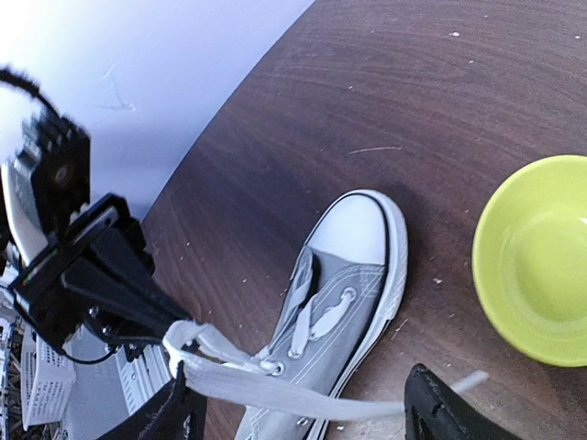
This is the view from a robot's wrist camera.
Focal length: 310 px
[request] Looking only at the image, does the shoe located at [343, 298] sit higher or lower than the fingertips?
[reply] higher
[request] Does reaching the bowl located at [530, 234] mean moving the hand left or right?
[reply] right
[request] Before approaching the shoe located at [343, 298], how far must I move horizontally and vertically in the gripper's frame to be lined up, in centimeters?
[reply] 2.6 cm to the right, 3.3 cm down
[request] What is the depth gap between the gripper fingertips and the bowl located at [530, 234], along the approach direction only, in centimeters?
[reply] 7.8 cm
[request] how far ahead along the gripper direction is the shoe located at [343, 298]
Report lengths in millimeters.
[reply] 88 mm
